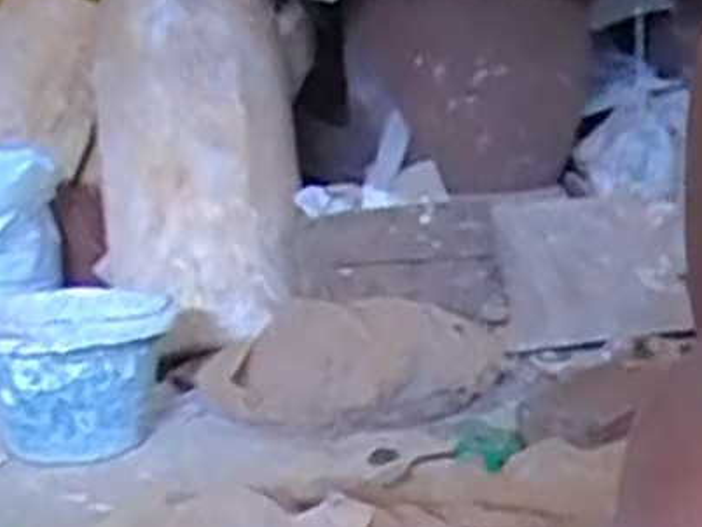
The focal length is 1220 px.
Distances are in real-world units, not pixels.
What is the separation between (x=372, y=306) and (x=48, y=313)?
416 millimetres

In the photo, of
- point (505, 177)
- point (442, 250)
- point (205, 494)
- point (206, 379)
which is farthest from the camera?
point (505, 177)

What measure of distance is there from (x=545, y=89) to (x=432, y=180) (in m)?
0.246

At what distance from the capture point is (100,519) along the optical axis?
1.186m

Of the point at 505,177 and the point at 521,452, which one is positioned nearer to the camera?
the point at 521,452

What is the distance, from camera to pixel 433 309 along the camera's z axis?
158.6 cm

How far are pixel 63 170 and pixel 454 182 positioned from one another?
598 millimetres

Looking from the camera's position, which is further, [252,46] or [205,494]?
[252,46]

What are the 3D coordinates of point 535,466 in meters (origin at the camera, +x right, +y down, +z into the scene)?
(0.190, 0.211, 1.278)

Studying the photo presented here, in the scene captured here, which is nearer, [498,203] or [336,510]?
[336,510]

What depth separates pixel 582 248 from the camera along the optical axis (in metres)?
1.863

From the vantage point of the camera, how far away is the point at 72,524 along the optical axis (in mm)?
1169

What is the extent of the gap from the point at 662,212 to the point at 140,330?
1.000 m

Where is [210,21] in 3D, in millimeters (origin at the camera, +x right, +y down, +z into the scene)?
(-205, -351, 1786)

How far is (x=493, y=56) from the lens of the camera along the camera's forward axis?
1.893m

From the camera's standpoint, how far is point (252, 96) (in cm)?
180.0

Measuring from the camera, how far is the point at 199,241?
1664 mm

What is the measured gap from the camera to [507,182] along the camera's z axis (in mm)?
1872

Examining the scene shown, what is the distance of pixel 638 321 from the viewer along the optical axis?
1.815 m

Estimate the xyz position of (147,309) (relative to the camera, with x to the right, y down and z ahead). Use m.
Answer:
(-0.241, 0.055, 1.438)

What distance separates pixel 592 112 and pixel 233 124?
0.671 metres

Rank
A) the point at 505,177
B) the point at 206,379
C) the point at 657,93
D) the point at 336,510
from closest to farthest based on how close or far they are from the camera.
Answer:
the point at 336,510
the point at 206,379
the point at 505,177
the point at 657,93

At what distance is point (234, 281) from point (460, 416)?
14.09 inches
